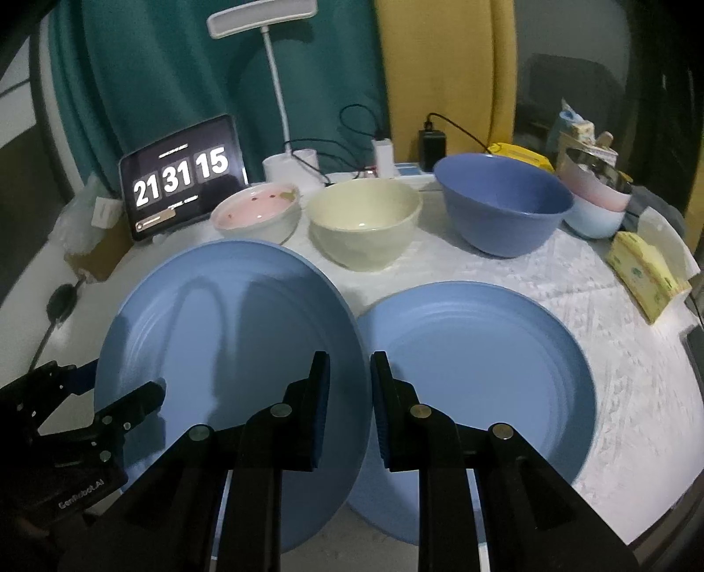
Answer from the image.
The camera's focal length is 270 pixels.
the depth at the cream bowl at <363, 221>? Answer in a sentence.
I'd estimate 32.9 cm.
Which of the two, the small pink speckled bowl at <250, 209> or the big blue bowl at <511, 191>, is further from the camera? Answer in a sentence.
The small pink speckled bowl is more distant.
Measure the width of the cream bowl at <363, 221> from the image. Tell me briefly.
Approximately 10.0 cm.
